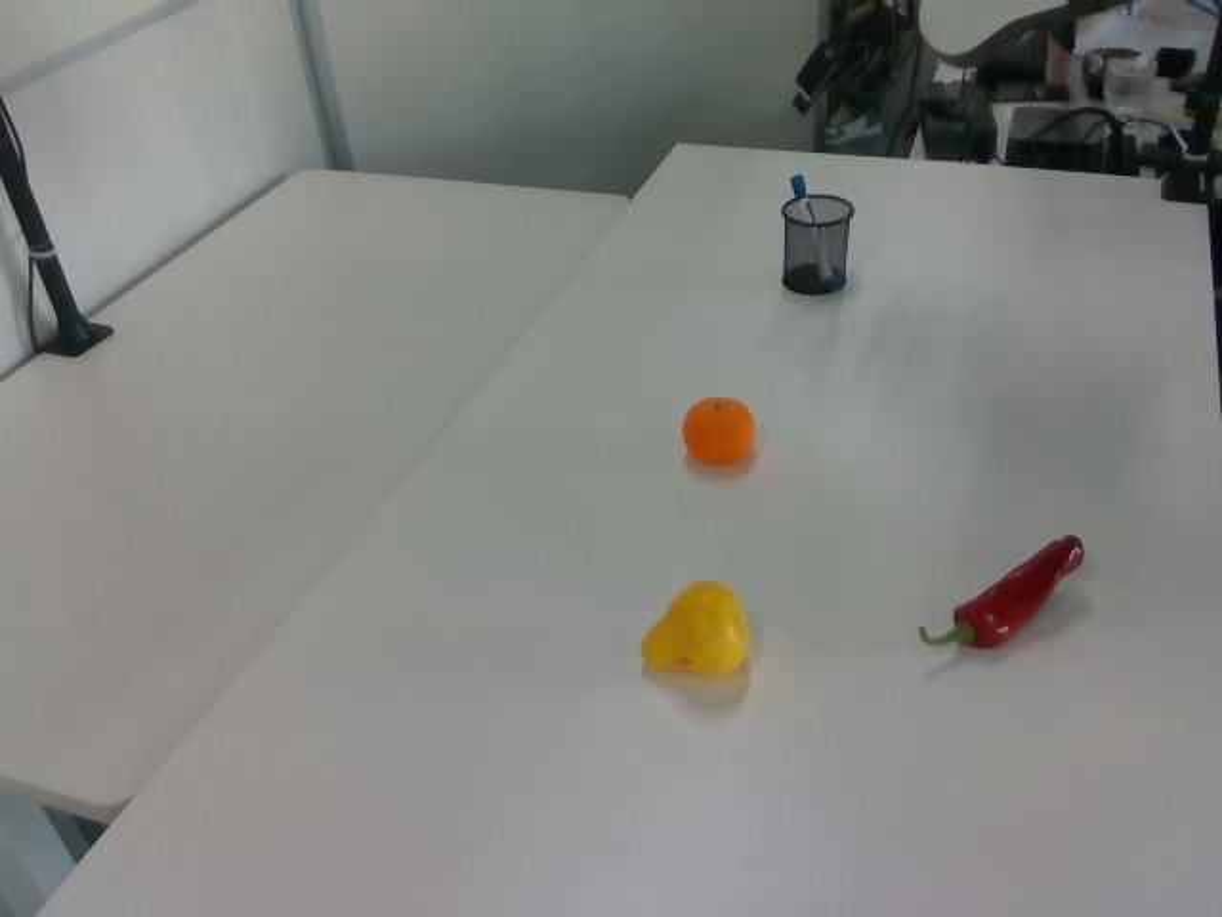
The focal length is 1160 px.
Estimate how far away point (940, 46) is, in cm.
104.8
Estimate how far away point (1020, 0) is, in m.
0.99
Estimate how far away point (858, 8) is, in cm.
120.2
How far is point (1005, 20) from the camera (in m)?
1.00
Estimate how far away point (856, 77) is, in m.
1.34
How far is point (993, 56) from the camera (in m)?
1.03
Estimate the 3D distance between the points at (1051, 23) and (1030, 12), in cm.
2.0
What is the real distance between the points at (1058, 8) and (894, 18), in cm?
23.6
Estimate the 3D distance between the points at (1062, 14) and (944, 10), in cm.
10.1
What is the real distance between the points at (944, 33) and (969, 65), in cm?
4.2
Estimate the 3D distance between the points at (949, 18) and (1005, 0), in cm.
4.9
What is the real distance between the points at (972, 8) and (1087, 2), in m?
0.10
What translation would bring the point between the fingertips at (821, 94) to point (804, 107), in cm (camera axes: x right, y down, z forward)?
-2.4, 2.3, -2.7
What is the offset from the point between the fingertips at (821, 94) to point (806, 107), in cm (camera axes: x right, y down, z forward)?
-2.2, 2.4, -2.9
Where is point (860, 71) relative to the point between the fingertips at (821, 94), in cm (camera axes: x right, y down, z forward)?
4.2, -2.3, -1.0
